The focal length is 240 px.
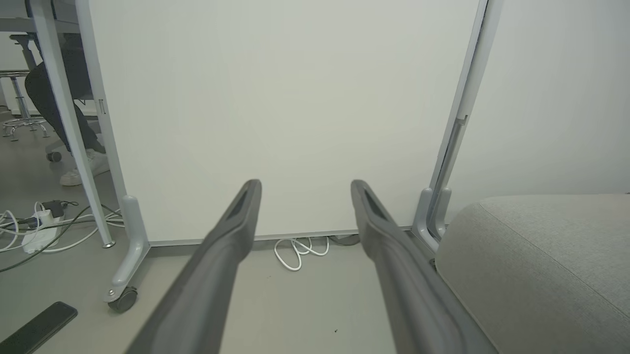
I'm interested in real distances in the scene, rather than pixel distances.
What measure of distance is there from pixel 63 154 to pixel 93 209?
4.012 feet

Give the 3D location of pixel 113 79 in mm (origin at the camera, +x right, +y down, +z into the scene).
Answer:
(-483, -215, 558)

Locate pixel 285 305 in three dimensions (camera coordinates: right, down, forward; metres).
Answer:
(-0.081, 0.378, 0.662)

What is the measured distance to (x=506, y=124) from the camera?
80.7cm

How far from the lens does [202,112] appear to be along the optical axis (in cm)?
62.3

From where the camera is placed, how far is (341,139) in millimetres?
723

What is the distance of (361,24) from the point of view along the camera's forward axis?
1.997ft

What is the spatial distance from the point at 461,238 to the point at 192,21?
0.824 m

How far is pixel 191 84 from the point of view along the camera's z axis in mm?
594

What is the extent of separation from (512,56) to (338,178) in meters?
0.649

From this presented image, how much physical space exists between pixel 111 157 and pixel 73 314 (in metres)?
0.416

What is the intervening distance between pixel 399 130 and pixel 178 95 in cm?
62.9

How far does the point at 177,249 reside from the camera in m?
0.828

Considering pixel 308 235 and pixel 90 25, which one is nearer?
pixel 90 25

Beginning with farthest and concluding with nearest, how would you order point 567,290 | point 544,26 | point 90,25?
1. point 544,26
2. point 90,25
3. point 567,290

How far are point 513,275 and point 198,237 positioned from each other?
820 mm

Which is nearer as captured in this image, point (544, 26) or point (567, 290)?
point (567, 290)

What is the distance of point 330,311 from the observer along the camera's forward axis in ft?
2.147

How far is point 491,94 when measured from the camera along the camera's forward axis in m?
0.752

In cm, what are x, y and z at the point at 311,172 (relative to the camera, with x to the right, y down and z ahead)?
(-0.9, 1.1, 75.0)

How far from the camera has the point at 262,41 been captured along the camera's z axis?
0.584m

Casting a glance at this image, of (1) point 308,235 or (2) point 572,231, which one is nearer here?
(2) point 572,231

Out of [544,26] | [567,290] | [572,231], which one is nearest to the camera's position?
[567,290]
